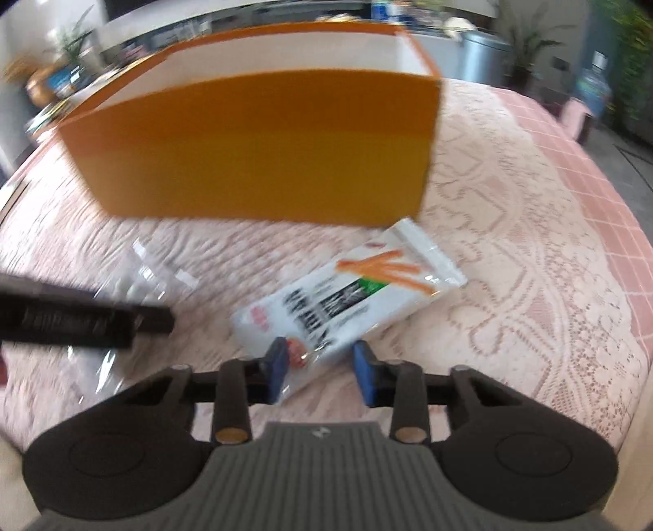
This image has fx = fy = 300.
Estimate how far pixel [565, 307] lies from pixel [187, 43] in the physical scene.
~18.8 in

Estimate how far pixel [400, 145] lies from pixel [267, 93] in the physical scene.
~3.1 in

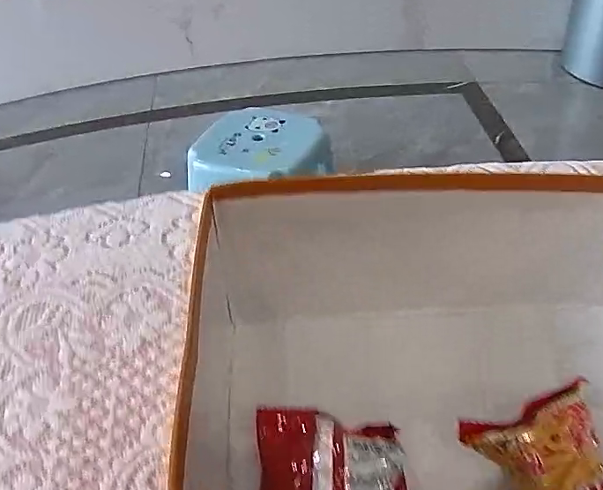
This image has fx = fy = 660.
Estimate how far pixel [601, 214] lies from pixel [599, 137] in the physical scene.
~45.3 in

Estimate how far pixel [591, 179] lies from pixel [389, 95] in the physical scene.
~47.8 in

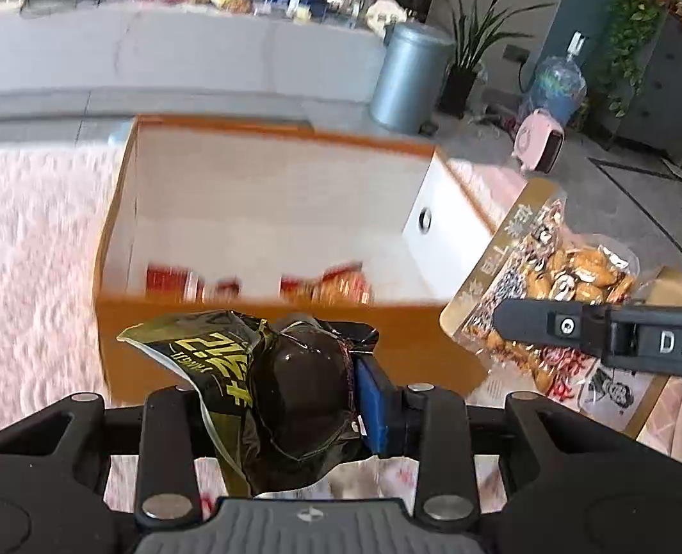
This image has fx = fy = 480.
Estimate how far pixel [364, 308] lies from pixel [278, 181] in the physical scene.
~8.6 in

Estimate how far pixel [455, 511] lies from pixel [604, 138] in the physical scene.
~120.8 in

